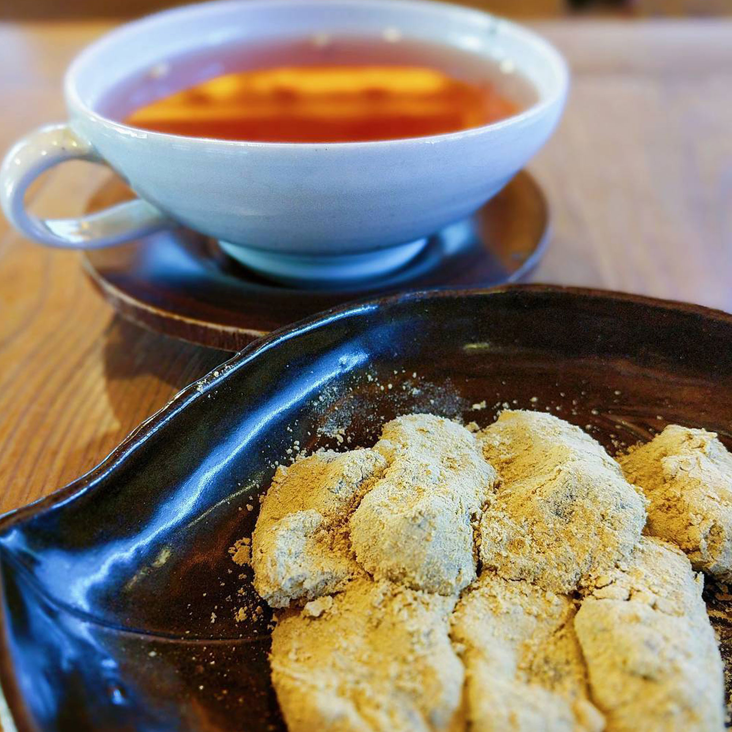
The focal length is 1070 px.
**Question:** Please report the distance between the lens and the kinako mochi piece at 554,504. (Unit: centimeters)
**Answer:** The camera is 19.2 cm from the kinako mochi piece at 554,504.

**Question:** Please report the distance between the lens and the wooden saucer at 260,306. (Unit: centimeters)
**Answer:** The camera is 23.6 cm from the wooden saucer at 260,306.

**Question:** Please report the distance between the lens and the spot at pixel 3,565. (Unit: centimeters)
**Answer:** The camera is 17.2 cm from the spot at pixel 3,565.

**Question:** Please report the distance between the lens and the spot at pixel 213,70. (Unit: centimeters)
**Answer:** The camera is 28.6 cm from the spot at pixel 213,70.

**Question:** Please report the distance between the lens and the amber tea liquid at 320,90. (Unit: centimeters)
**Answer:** The camera is 28.2 cm from the amber tea liquid at 320,90.

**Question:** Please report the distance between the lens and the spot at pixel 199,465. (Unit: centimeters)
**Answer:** The camera is 19.8 cm from the spot at pixel 199,465.

